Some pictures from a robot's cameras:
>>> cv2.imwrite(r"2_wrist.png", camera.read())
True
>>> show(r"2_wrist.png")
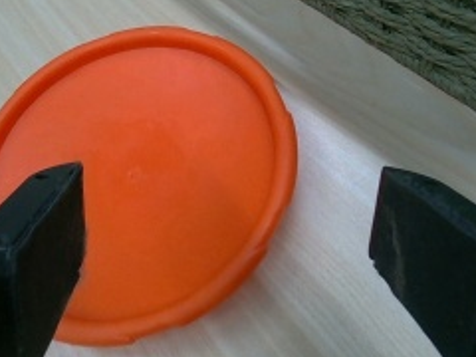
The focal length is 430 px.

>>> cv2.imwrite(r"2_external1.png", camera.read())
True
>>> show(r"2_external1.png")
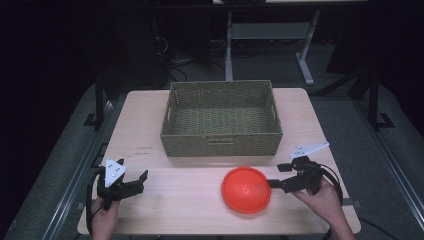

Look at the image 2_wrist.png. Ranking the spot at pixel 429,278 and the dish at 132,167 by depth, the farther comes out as the dish at 132,167.
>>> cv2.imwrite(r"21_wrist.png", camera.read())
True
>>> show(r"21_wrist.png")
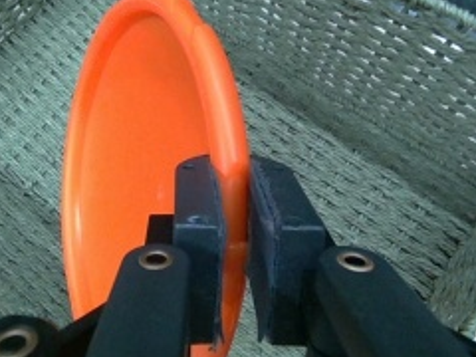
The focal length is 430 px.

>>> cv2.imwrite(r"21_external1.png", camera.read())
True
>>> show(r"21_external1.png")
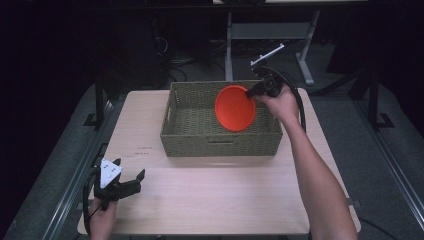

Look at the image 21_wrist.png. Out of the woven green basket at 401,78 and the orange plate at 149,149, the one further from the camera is the woven green basket.
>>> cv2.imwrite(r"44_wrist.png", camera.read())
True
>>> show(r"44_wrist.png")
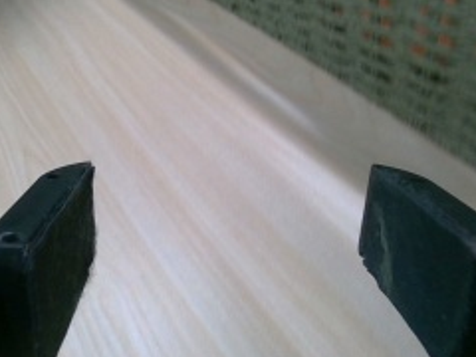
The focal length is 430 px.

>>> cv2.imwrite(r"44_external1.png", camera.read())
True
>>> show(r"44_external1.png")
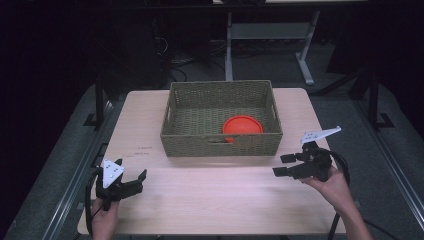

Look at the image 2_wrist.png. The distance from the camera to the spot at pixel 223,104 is 199 millimetres.
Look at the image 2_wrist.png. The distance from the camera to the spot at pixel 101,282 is 174 millimetres.
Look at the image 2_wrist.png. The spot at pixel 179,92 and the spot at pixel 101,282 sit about 95 millimetres from each other.
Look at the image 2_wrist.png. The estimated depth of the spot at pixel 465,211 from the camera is 81 millimetres.
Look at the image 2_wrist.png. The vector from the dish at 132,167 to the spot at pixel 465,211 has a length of 146 millimetres.
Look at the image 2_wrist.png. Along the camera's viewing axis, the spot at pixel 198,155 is 194 millimetres out.
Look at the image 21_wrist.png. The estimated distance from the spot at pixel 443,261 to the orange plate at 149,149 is 210 millimetres.
